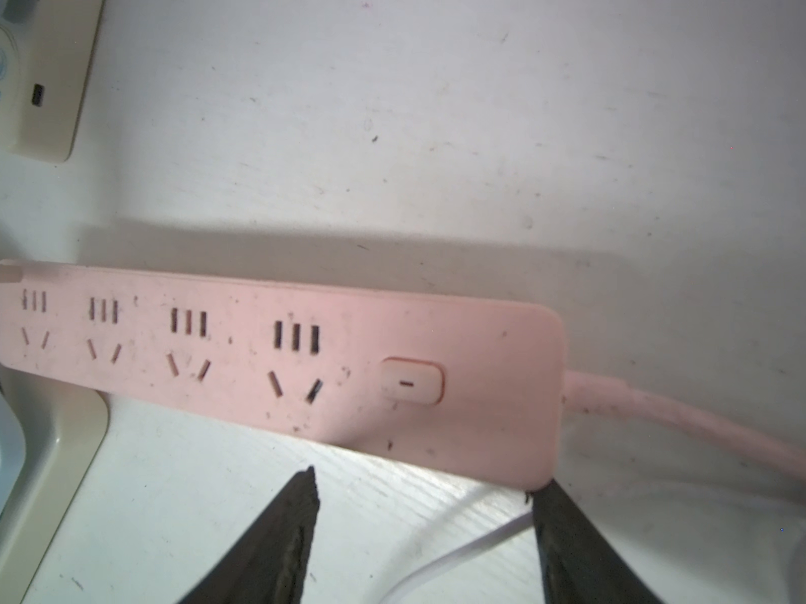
Q1. Is the pink plastic power strip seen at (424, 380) on the gripper's line, within 2 cm? (Y/N)
A1. N

